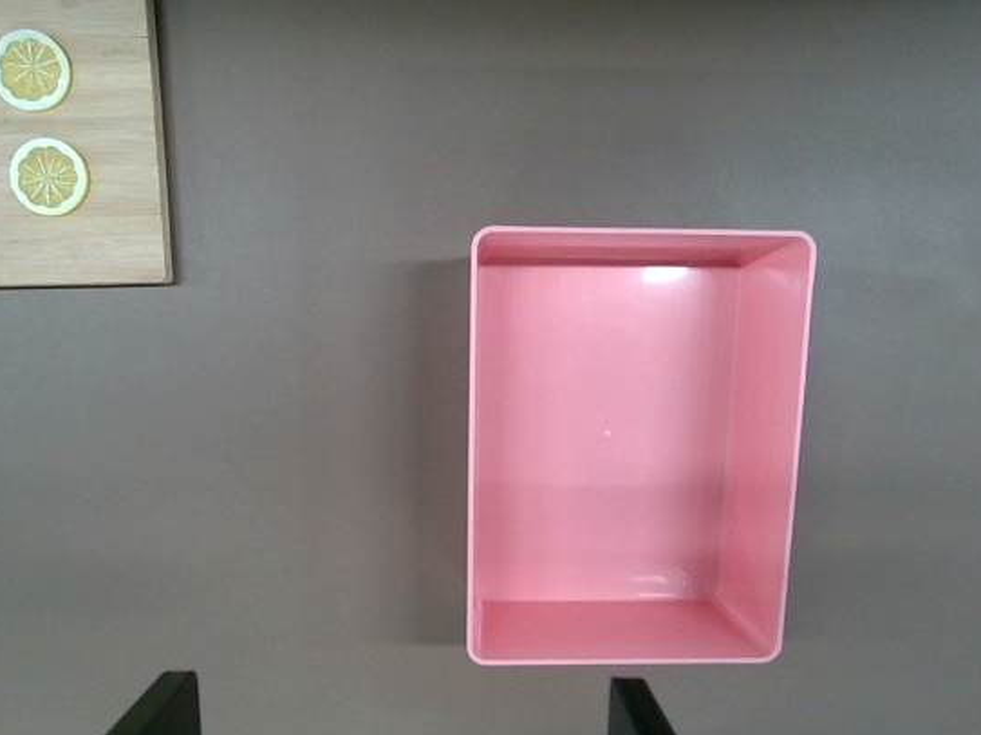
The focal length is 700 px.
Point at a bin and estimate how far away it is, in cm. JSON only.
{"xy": [642, 443], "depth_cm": 60.2}
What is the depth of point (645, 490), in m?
0.609
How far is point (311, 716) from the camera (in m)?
0.637
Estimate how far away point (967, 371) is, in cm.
59.8
